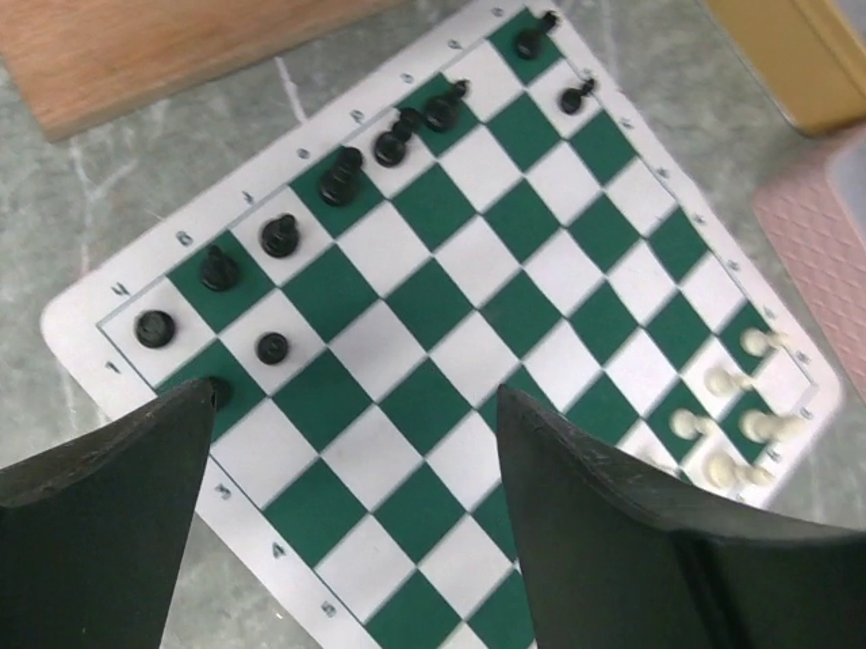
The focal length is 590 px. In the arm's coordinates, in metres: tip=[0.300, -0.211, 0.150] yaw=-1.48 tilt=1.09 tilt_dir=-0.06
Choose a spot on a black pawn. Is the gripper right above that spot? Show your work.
Black pawn: pixel (341, 176)
Spot straight below the gripper: (287, 413)
Offset right in the image ≈ 0.016 m
Offset up in the image ≈ 0.107 m
Image right, in the arm's axes = (cos(yaw), sin(yaw)) = (cos(-1.48), sin(-1.48)) = (0.091, -0.996)
Image up, in the arm's axes = (-sin(yaw), cos(yaw)) = (0.996, 0.091)
Move = offset right · image right + offset up · image up = 0.016 · (0.091, -0.996) + 0.107 · (0.996, 0.091) = (0.108, -0.006) m
Target = tip + move = (0.300, -0.211) + (0.108, -0.006) = (0.408, -0.217) m
Length of the move = √(0.108² + (-0.006)²) = 0.108 m
Lined up (within 0.02 m)? 0.108 ≥ 0.02, so no
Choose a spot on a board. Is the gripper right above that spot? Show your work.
Board: pixel (528, 264)
Spot straight below the gripper: (287, 413)
Offset right in the image ≈ 0.128 m
Offset up in the image ≈ 0.084 m
Image right, in the arm's axes = (cos(yaw), sin(yaw)) = (cos(-1.48), sin(-1.48)) = (0.091, -0.996)
Image up, in the arm's axes = (-sin(yaw), cos(yaw)) = (0.996, 0.091)
Move = offset right · image right + offset up · image up = 0.128 · (0.091, -0.996) + 0.084 · (0.996, 0.091) = (0.095, -0.120) m
Target = tip + move = (0.300, -0.211) + (0.095, -0.120) = (0.395, -0.331) m
Length of the move = √(0.095² + (-0.120)²) = 0.153 m
Lined up (within 0.02 m)? 0.153 ≥ 0.02, so no
